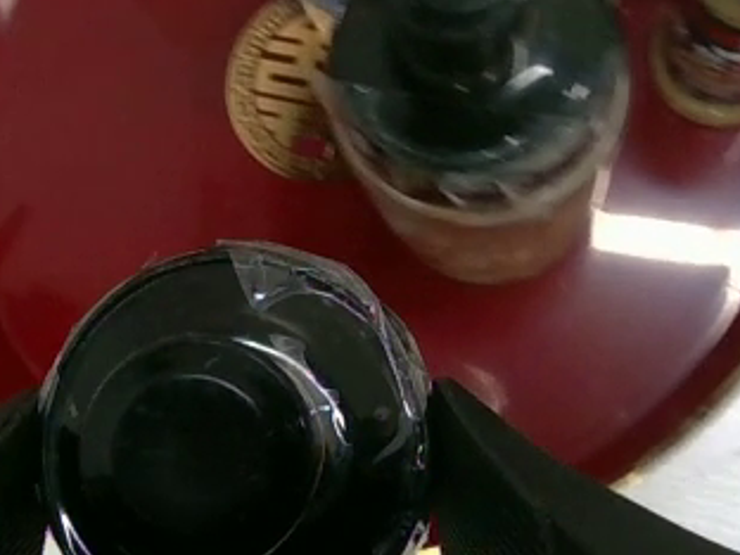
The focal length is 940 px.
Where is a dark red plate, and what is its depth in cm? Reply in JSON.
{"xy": [69, 150], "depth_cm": 33.0}
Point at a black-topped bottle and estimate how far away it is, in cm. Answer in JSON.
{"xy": [475, 67], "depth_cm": 16.7}
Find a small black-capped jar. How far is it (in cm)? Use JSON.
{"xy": [233, 406], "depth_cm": 12.1}
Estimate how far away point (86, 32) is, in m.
0.34
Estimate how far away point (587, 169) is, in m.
0.20
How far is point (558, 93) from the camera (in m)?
0.17
